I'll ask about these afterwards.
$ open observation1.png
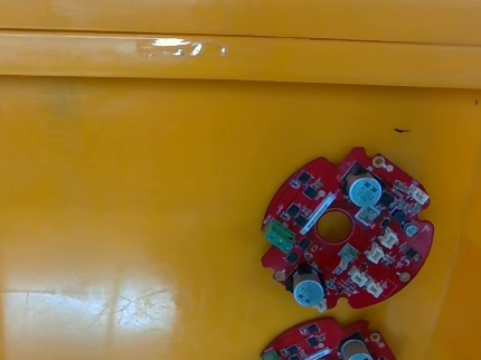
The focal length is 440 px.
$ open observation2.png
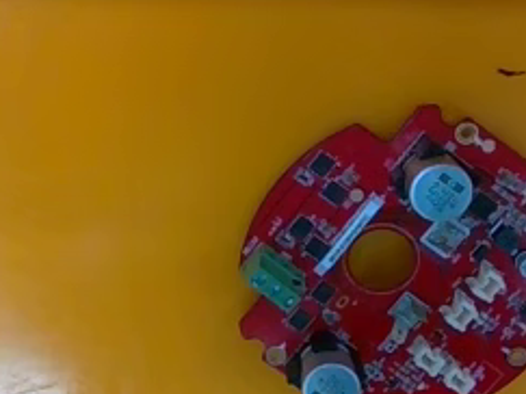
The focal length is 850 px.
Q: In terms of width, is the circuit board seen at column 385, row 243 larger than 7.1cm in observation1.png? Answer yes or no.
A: Yes
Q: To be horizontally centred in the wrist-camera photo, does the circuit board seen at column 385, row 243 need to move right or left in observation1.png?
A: left
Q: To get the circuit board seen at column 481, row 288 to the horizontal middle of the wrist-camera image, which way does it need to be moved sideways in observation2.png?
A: left
